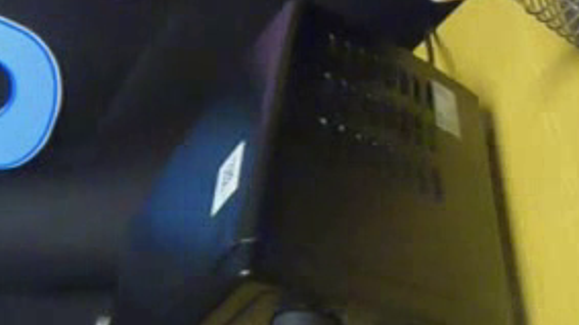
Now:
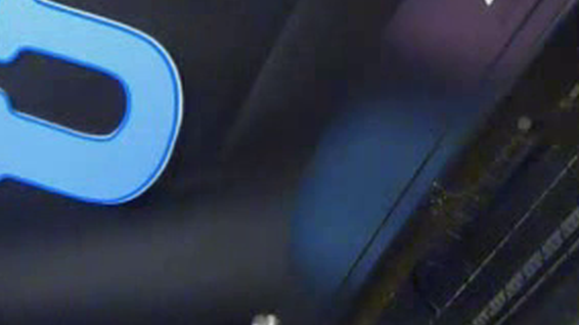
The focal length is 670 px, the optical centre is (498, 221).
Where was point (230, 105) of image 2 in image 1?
[104, 94]
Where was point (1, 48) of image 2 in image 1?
out of view
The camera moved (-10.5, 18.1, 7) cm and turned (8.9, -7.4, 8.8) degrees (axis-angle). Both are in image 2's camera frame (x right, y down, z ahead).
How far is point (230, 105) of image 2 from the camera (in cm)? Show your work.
Match in image 1: (104, 94)
Lens distortion: too large to triangulate
Depth by eye ~ 77.6 cm
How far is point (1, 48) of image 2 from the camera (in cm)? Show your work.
Match in image 1: out of view, so can't triangulate
Depth by eye ~ 65.0 cm
